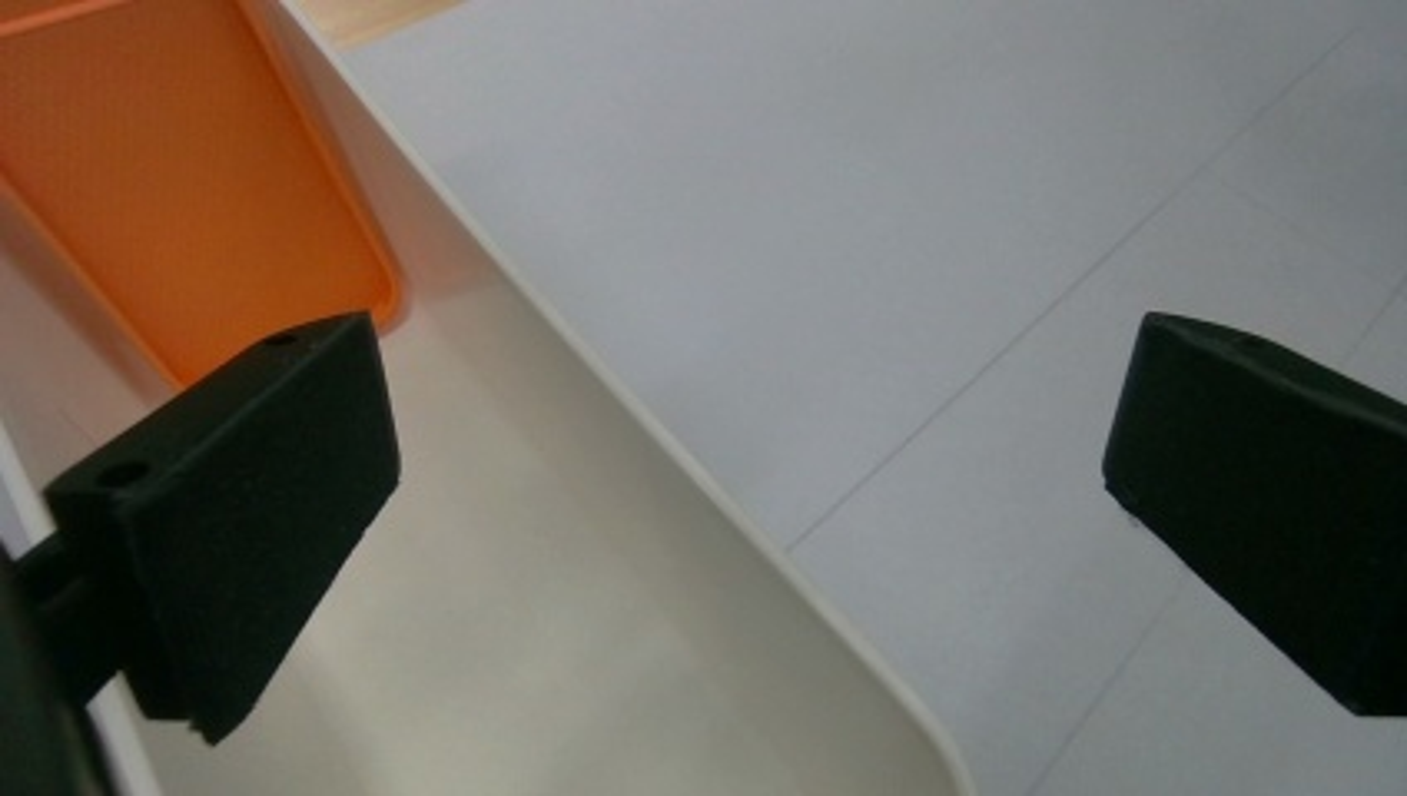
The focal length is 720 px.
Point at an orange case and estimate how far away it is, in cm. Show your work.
Position in the image: (174, 174)
Edges: (58, 249), (294, 101)
Size in the image = √((294 - 58)² + (249 - 101)²) = 279 px
Real size ≈ 7.4 cm
Depth = focal length · real size / size in the image = 720 · 7.4 / 279 = 19.1 cm
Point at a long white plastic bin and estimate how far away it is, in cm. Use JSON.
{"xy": [572, 641], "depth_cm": 20.5}
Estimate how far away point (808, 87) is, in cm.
33.8
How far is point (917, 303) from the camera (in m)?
0.278
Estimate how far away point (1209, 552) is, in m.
0.076
